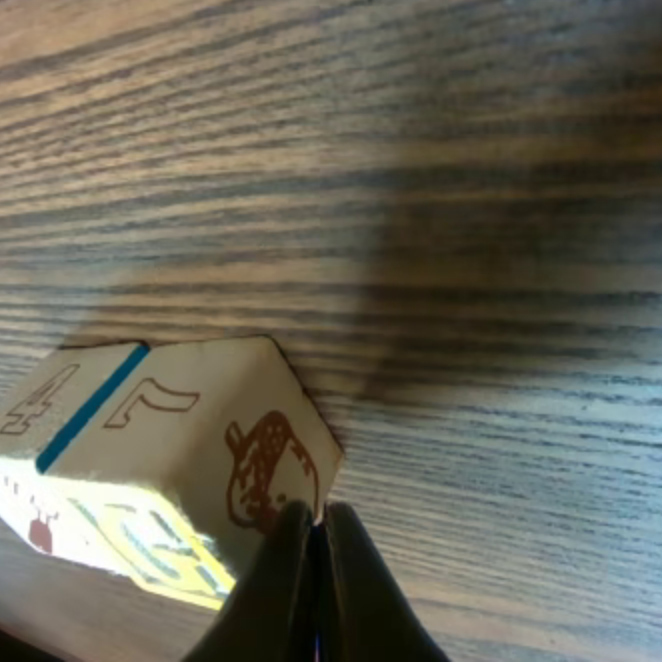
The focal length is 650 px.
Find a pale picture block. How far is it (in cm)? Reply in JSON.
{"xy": [207, 445], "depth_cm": 8.8}
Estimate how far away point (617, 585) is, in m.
0.10
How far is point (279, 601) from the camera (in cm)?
6.4
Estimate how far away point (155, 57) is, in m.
0.08
